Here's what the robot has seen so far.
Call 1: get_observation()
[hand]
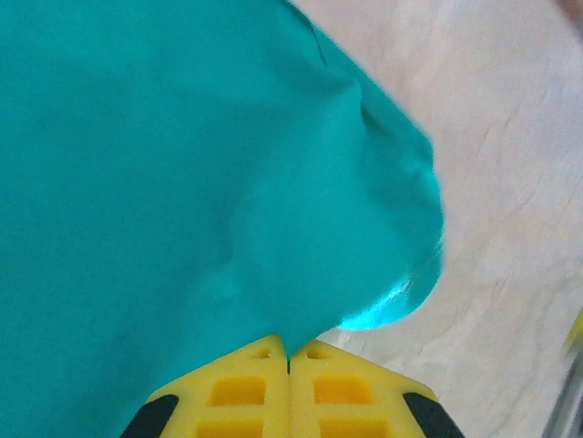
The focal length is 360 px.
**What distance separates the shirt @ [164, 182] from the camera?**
0.18 meters

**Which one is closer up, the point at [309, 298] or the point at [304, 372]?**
the point at [304, 372]

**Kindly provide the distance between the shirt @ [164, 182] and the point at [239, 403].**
0.13 meters

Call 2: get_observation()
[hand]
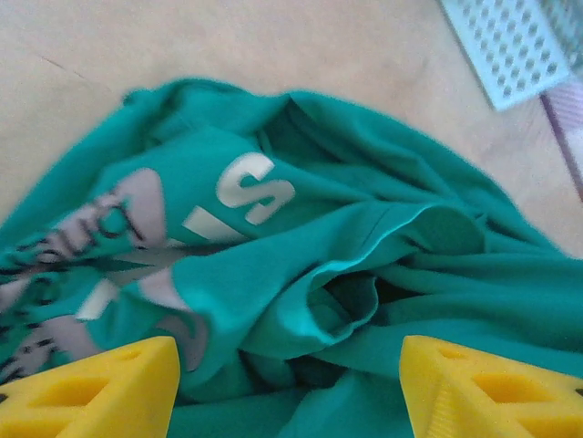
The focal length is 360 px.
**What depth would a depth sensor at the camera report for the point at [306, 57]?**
0.29 meters

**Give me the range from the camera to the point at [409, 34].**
0.38 meters

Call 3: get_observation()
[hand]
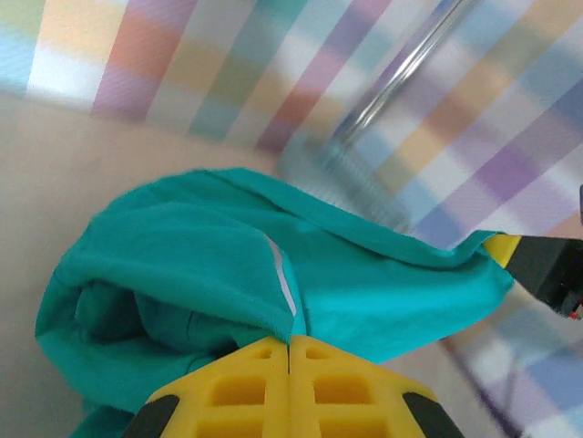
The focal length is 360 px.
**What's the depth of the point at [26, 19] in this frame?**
0.45 meters

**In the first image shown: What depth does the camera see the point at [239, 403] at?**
0.07 meters

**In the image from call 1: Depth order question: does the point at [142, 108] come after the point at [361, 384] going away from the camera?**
yes

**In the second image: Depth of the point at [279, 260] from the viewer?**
0.13 meters

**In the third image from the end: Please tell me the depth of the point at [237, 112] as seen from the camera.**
0.21 meters

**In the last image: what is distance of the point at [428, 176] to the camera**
0.82 meters

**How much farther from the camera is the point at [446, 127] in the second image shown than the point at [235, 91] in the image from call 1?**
0.16 meters

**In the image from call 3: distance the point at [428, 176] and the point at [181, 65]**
0.57 meters

